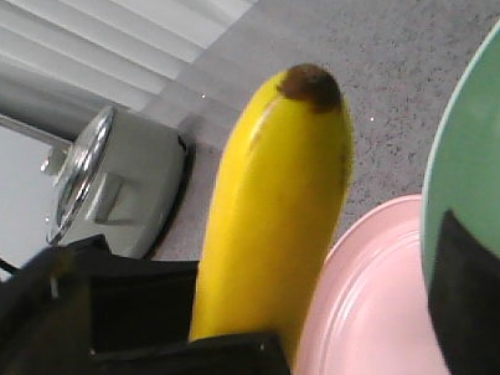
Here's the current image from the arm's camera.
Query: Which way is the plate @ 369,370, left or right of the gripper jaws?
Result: I'd say right.
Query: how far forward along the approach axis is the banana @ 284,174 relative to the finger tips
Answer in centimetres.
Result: 5 cm in the pointing direction.
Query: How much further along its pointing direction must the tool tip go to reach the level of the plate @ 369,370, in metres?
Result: 0.21 m forward.
